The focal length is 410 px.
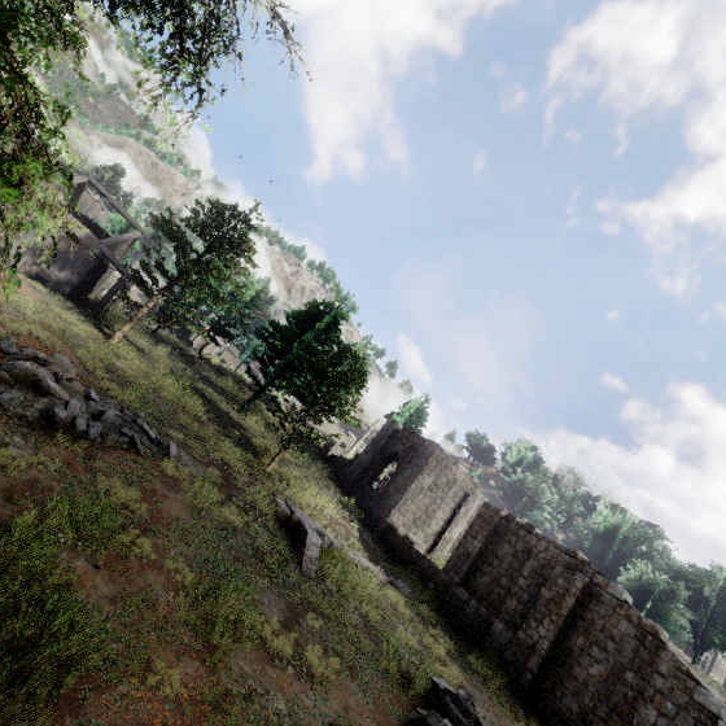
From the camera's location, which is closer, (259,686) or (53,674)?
(53,674)

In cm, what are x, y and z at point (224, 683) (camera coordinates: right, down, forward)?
(-258, 598, 788)

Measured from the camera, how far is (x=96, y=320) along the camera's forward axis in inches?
935

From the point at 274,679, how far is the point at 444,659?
901 centimetres

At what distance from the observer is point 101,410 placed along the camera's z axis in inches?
512

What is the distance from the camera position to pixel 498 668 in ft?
56.8

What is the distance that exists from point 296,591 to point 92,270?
81.4 feet

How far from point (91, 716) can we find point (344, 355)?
682 inches

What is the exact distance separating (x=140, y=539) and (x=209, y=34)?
962 centimetres

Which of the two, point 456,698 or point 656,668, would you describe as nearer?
point 456,698

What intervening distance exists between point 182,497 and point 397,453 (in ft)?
62.1

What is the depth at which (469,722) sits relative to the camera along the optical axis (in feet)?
37.4

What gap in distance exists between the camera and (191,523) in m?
11.7

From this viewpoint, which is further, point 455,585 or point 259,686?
point 455,585

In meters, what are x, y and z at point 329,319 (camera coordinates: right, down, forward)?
(-2.44, -3.15, 29.95)

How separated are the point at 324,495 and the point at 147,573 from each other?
15.2 m

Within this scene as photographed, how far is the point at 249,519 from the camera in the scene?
14.3m

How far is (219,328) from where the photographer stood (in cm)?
4524

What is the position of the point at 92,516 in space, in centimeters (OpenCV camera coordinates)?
(-540, 306, 830)

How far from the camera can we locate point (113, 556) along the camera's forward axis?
8.58 meters

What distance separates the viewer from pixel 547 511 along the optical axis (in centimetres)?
7983

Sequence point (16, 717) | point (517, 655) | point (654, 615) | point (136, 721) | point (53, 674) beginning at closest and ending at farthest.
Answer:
point (16, 717) → point (53, 674) → point (136, 721) → point (517, 655) → point (654, 615)

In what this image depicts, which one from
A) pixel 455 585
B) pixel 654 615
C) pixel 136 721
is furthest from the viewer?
pixel 654 615
